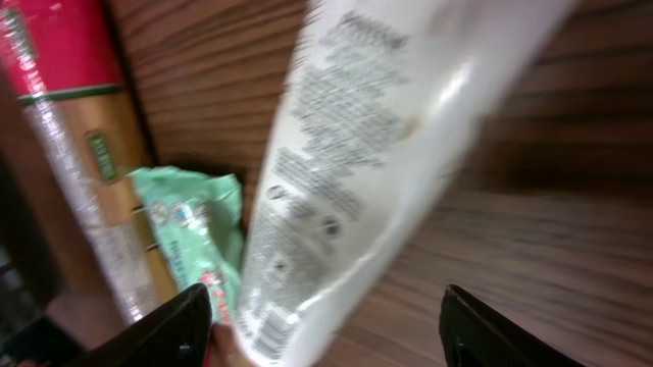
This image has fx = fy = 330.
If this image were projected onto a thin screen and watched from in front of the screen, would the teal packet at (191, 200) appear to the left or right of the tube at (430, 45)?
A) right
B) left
B) left
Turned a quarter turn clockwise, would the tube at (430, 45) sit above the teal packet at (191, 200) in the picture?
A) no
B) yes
A) no
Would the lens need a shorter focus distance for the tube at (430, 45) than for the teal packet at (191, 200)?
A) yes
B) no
A) yes
